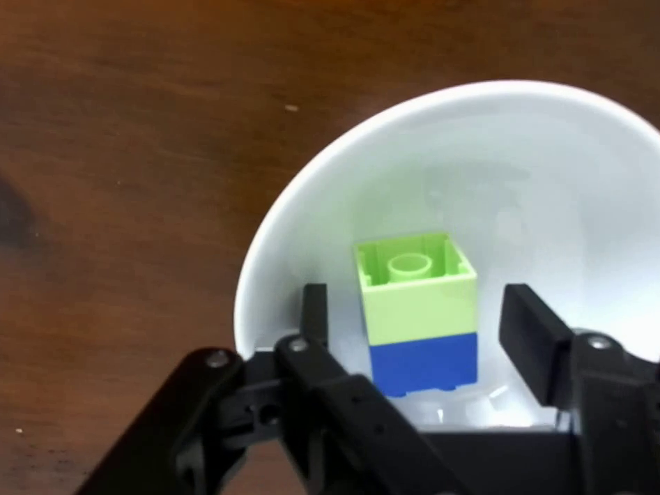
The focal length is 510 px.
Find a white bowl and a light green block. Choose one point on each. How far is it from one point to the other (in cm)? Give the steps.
White bowl: pixel (592, 168), depth ≈ 14.2 cm
Light green block: pixel (417, 308), depth ≈ 14.1 cm
Gap in the image plane ≈ 6.2 cm
Depth gap = 14.2 - 14.1 = 0.1 cm
Total distance = √(gap in the image plane² + depth gap²) = √(6.2² + 0.1²) = 6.2 cm
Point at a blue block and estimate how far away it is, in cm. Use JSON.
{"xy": [423, 364], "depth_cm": 14.7}
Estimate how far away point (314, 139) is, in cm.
15.4
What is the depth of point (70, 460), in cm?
20.7
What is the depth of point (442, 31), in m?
0.142
